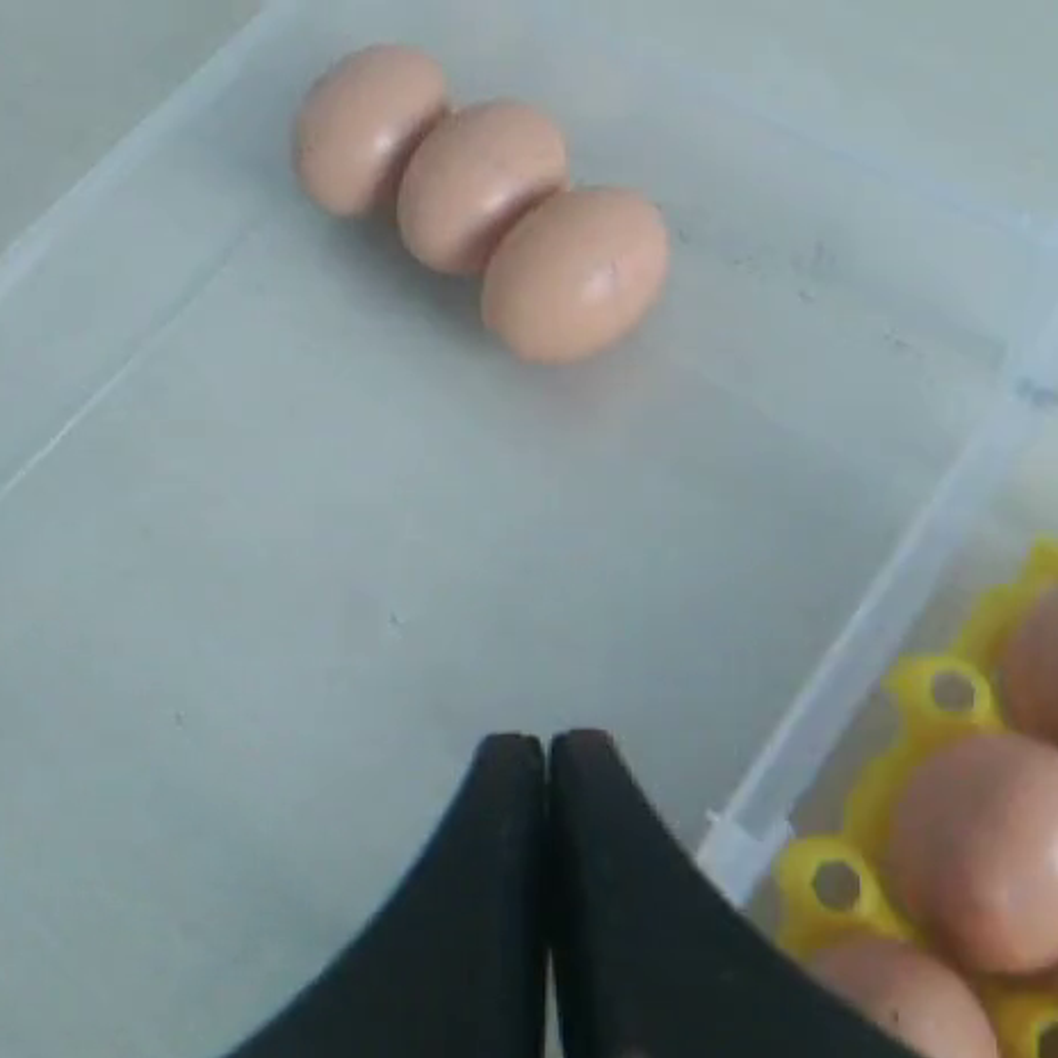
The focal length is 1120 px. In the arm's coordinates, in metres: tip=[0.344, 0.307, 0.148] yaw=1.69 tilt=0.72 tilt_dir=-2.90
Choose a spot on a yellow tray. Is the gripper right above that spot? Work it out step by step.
Yellow tray: at (842, 876)
Spot straight below the gripper: (597, 881)
Error right in the image ≈ 0.053 m
Error up in the image ≈ 0.000 m
Image right, in the arm's axes = (cos(yaw), sin(yaw)) = (cos(1.69), sin(1.69)) = (-0.119, 0.993)
Image up, in the arm's axes = (-sin(yaw), cos(yaw)) = (-0.993, -0.119)
Move = error right × image right + error up × image up = 0.053 × (-0.119, 0.993) + 0.000 × (-0.993, -0.119) = (-0.006, 0.053) m
Target = tip + move = (0.344, 0.307) + (-0.006, 0.053) = (0.338, 0.360) m
Length of the move = √((-0.006)² + 0.053²) = 0.053 m
Lined up (within 0.02 m)? 0.053 ≥ 0.02, so no
